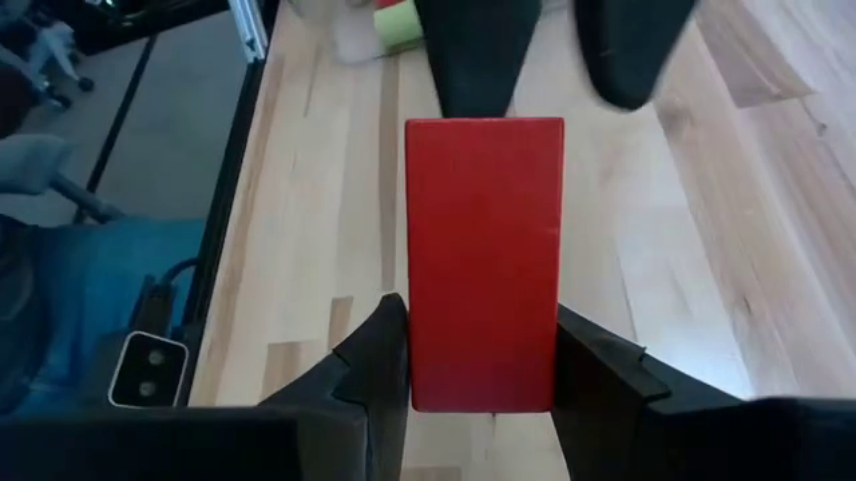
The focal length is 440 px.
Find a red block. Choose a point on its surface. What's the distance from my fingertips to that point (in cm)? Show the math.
Where the fingertips would meet: pixel (480, 318), depth ≈ 10.9 cm
Red block: pixel (483, 261), depth ≈ 8.3 cm
Forward = object depth − fingertip depth = 8.3 − 10.9 = -2.6 cm
Right of the fingertips ≈ -0.2 cm
Down from the fingertips ≈ -1.5 cm
Total distance = √(forward² + right² + down²) = √((-2.6)² + (-0.2)² + (-1.5)²) = 3.0 cm
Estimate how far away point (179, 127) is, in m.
1.795
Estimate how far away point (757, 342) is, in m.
0.204
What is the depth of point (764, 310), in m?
0.210
